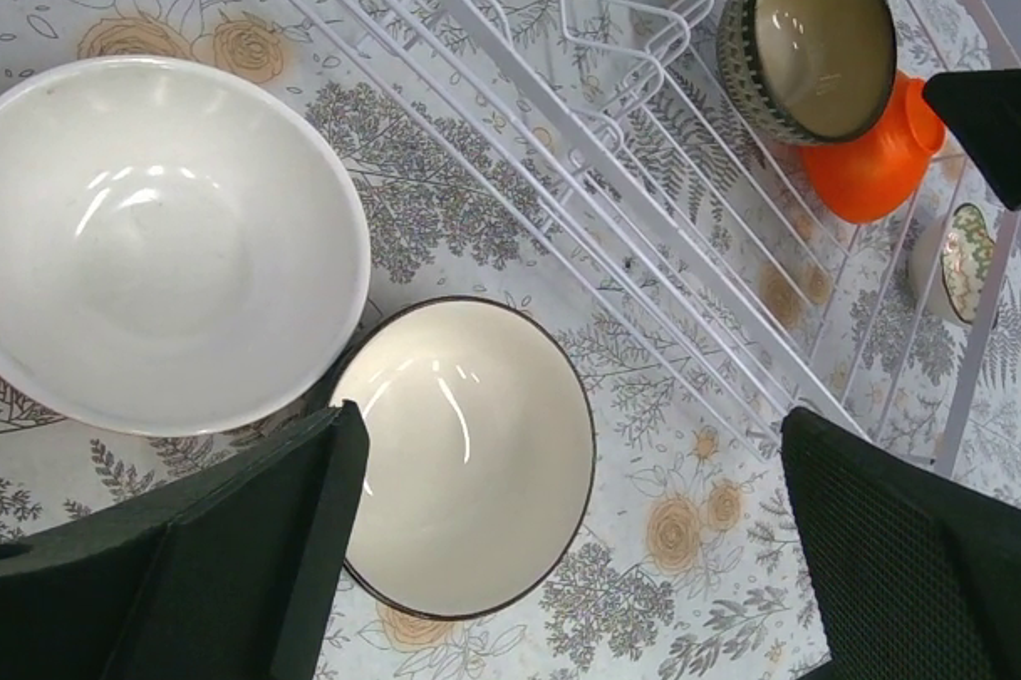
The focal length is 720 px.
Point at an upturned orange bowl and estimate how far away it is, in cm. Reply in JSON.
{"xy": [870, 166], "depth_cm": 42.8}
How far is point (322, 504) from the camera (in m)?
0.124
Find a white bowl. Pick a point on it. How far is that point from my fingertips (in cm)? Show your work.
Where the fingertips would meet: pixel (567, 415), depth ~ 14.9 cm
White bowl: pixel (150, 242), depth ~ 25.5 cm
Forward = object depth - fingertip depth = 25.5 - 14.9 = 10.6 cm
Right of the fingertips ~ -15.0 cm
Down from the fingertips ~ -4.8 cm
Straight-line distance = sqrt(forward**2 + right**2 + down**2) = sqrt(10.6**2 + (-15.0)**2 + (-4.8)**2) = 19.0 cm
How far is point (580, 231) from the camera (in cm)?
37.8
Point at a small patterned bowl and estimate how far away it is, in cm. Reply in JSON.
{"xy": [963, 258], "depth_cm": 57.6}
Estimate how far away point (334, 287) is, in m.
0.251
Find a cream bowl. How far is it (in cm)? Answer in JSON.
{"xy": [470, 453], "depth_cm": 32.3}
